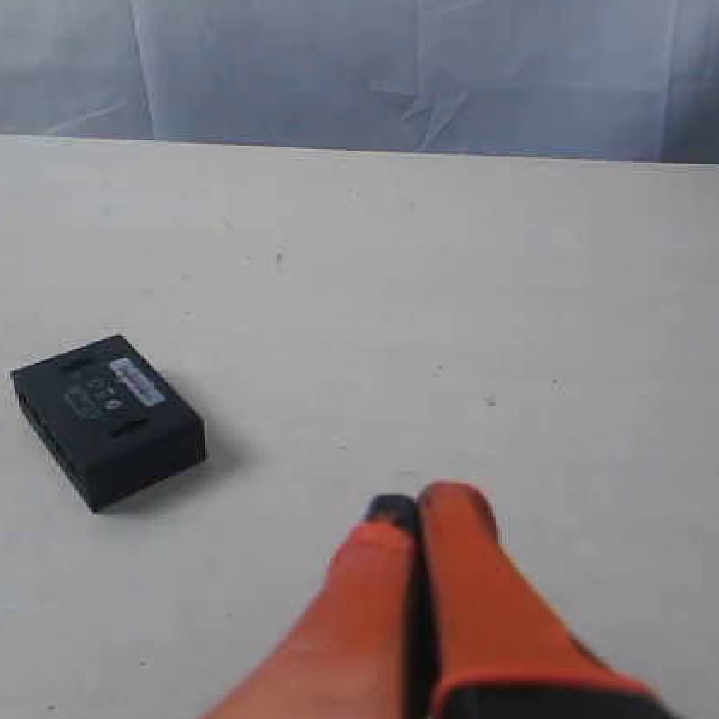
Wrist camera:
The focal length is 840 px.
Is the black network box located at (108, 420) positioned to the left or right of the gripper in this frame?
a: right
b: left
b
Camera distance of the black network box?
a: 8 cm
b: 37 cm
c: 13 cm
d: 22 cm
b
